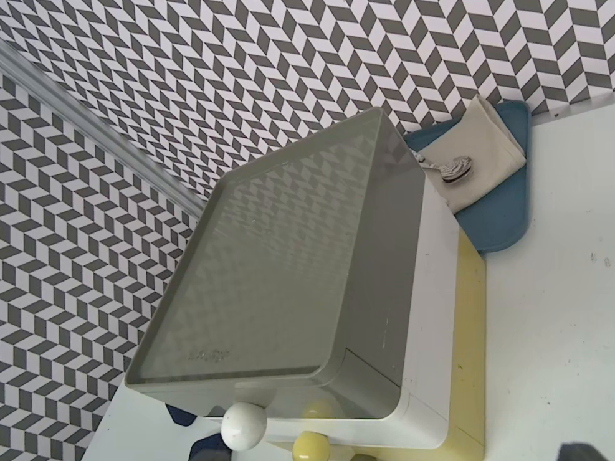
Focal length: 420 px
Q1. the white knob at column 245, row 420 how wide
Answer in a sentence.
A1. I'd say 3 cm.

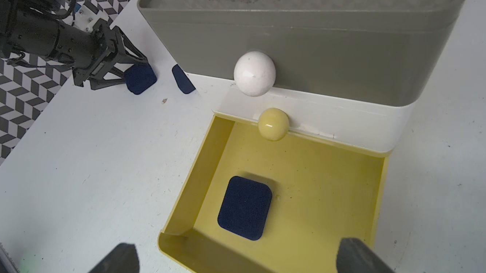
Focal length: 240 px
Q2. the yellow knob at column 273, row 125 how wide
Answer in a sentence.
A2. I'd say 3 cm.

